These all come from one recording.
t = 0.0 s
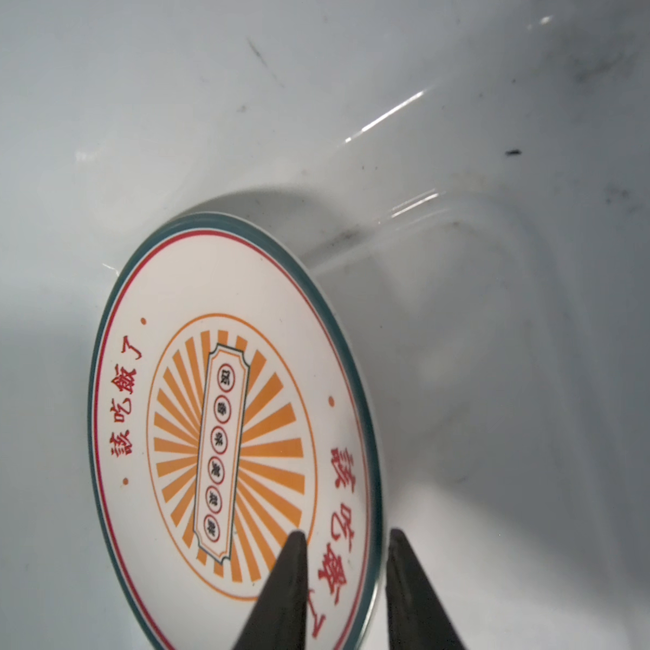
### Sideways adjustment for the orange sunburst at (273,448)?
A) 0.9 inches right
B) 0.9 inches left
B

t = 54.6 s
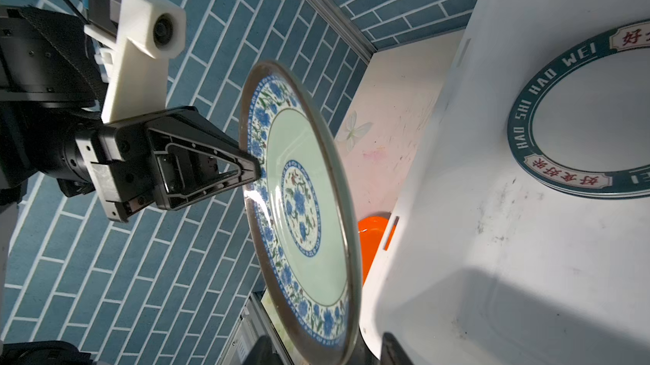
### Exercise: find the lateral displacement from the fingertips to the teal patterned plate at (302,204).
0.4 inches left

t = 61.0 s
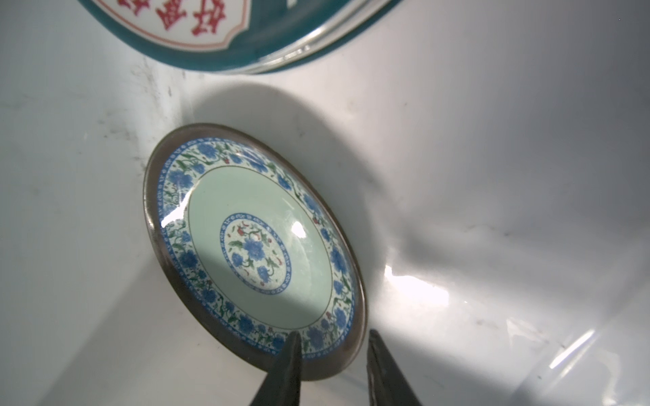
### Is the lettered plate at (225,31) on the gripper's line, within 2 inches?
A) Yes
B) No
B

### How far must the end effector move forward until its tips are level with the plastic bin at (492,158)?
0.4 inches

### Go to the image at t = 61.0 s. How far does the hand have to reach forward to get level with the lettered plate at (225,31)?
0.8 inches

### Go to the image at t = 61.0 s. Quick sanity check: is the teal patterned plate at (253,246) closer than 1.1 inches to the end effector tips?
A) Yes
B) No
B

